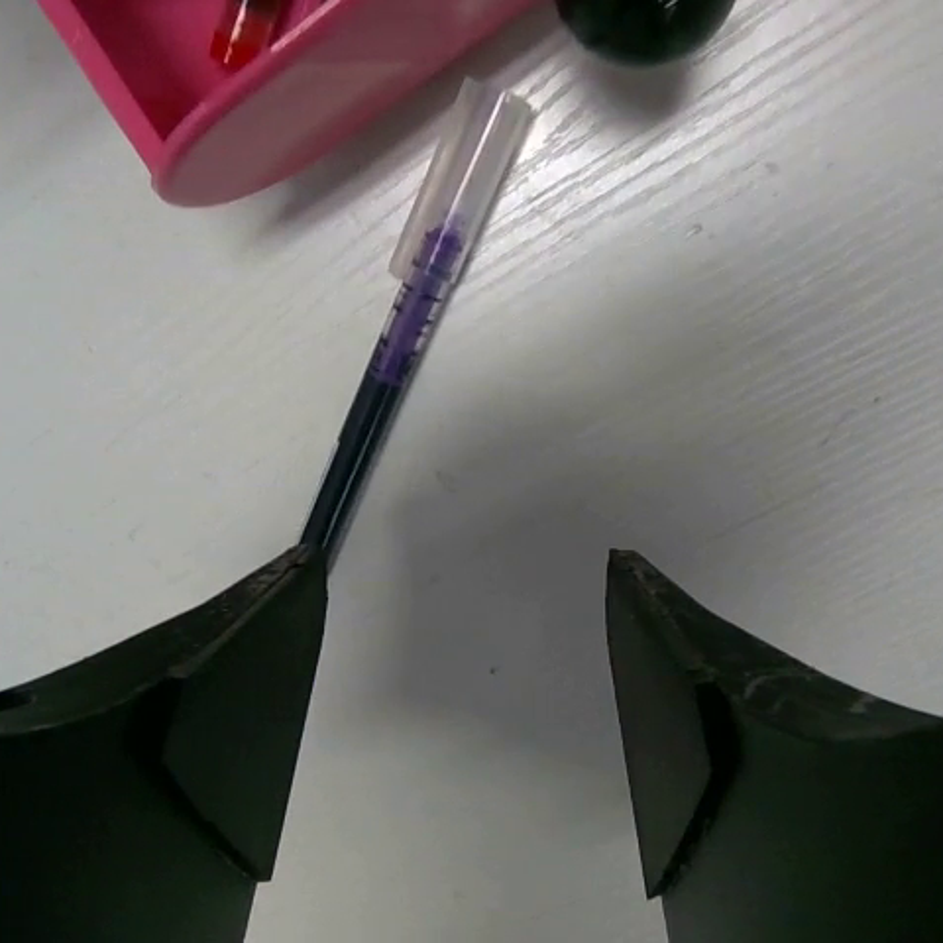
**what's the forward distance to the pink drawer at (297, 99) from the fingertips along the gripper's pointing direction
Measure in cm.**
Approximately 4.8 centimetres.

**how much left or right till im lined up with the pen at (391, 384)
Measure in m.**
Looks like 0.018 metres left.

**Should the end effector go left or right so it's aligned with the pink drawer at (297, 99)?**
Left, no doubt.

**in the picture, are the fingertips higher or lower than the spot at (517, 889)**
The fingertips are higher in the picture.

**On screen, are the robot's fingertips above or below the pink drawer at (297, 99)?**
The robot's fingertips appear below the pink drawer at (297, 99) in the photo.

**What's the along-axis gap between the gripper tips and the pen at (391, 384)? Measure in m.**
Something like 0.048 metres.

